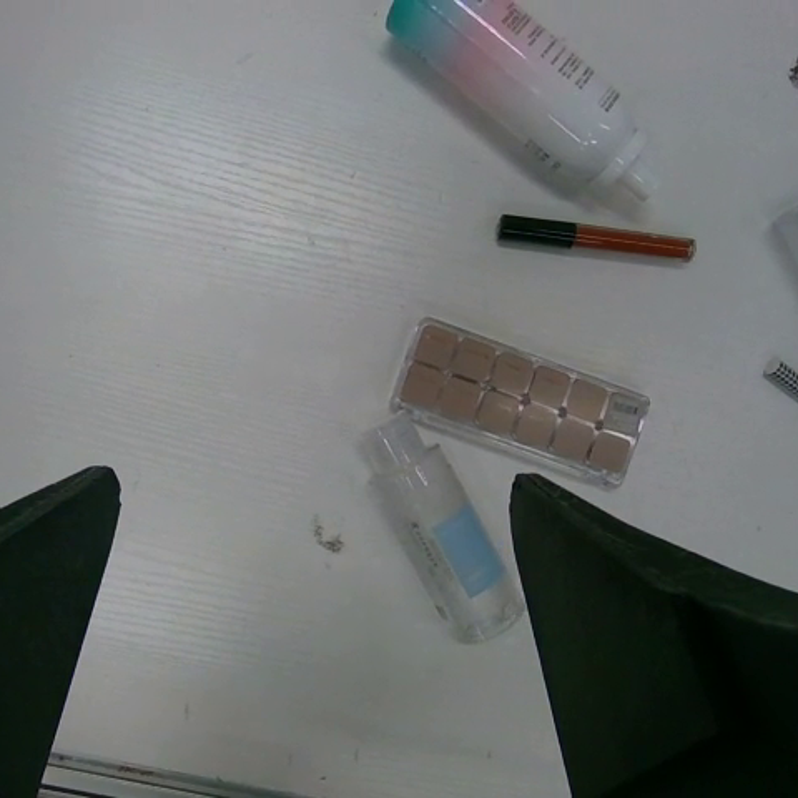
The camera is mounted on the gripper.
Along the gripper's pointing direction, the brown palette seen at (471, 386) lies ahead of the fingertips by 0.138 m.
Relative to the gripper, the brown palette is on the right.
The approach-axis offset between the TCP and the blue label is 0.065 m.
